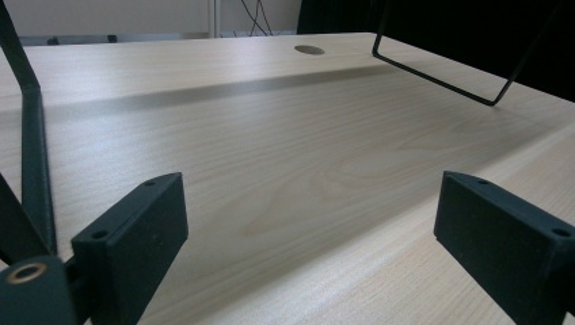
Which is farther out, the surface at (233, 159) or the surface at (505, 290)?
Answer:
The surface at (233, 159)
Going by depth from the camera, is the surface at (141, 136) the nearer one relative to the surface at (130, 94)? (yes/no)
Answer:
Yes
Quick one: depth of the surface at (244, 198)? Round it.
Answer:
About 8 inches
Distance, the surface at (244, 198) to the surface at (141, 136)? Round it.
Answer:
About 5 inches
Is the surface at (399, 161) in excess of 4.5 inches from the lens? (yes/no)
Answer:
Yes
